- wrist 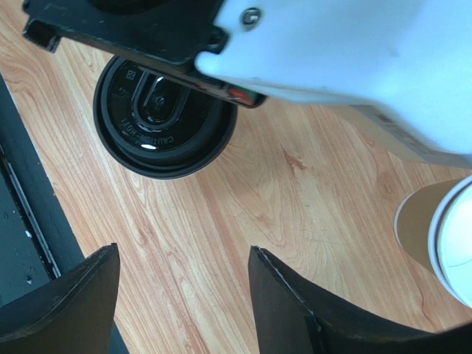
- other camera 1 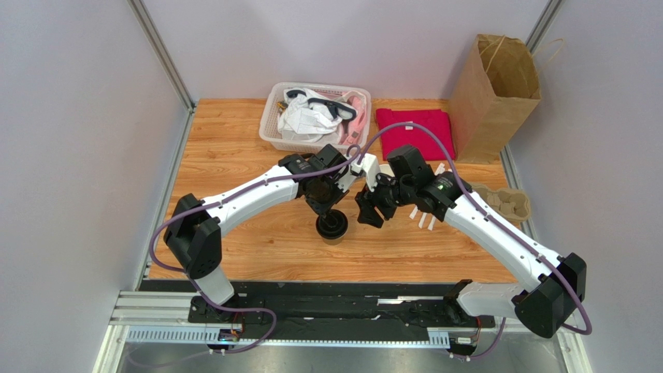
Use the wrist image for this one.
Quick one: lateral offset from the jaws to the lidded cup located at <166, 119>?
1.0 centimetres left
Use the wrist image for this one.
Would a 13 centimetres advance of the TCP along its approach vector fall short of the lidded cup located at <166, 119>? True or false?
False
